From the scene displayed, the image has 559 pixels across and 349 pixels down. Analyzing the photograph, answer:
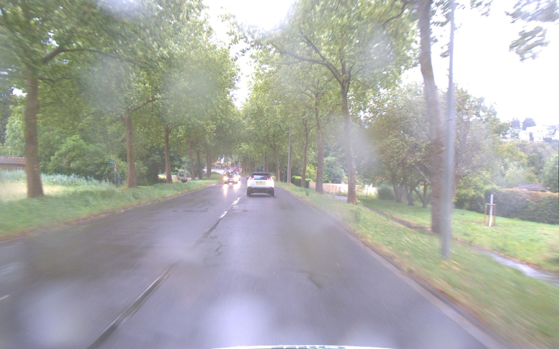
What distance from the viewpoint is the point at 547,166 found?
1642 inches

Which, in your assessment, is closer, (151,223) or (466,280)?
(466,280)

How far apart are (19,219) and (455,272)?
1023 centimetres

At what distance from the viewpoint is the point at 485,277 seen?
6.53 meters

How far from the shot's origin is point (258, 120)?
65090mm

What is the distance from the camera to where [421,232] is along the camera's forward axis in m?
12.3

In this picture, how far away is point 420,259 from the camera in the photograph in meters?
7.89

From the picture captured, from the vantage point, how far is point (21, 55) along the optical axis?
52.7 feet

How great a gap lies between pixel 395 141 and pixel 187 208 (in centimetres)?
2043

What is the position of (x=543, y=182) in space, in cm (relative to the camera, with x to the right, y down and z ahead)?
(2305, 92, 4172)

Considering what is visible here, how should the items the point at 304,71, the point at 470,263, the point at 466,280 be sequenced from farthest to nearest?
the point at 304,71 → the point at 470,263 → the point at 466,280

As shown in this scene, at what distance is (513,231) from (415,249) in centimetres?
1977

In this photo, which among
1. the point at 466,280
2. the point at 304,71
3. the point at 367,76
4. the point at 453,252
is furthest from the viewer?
the point at 304,71

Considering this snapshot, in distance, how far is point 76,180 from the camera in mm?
49623

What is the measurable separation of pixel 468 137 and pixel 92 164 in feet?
139

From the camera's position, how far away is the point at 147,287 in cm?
629

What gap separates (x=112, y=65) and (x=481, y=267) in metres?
22.7

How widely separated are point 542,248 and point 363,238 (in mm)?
12574

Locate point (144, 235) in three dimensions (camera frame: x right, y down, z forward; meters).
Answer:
(-3.37, 1.47, 11.31)

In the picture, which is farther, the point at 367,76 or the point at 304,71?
the point at 304,71

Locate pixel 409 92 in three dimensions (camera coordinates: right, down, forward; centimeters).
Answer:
(1175, -707, 4403)

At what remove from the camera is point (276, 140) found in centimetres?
6831

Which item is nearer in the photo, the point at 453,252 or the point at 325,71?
the point at 453,252
